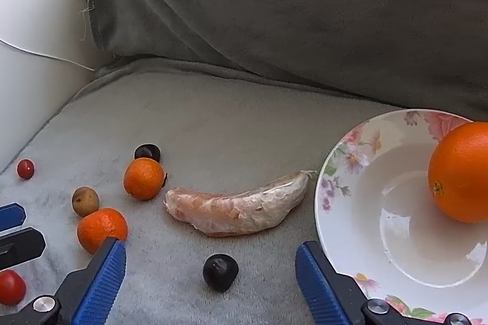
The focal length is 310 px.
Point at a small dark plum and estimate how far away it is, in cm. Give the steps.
Position in the image: (220, 269)
Opposite edges: (204, 262), (234, 280)
Size in the image = √((234 − 204)² + (280 − 262)²) = 35 px
True size ≈ 2.2 cm
Distance = focal length × true size ÷ size in the image = 310 × 2.2 ÷ 35 = 19.5 cm
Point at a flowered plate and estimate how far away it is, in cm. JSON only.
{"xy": [383, 232], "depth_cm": 17.1}
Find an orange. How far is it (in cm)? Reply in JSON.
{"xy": [102, 225], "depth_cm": 21.6}
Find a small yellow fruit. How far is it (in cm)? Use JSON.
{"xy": [86, 198], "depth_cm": 25.8}
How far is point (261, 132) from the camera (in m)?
0.28
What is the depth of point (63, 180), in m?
0.32
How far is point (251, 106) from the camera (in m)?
0.31
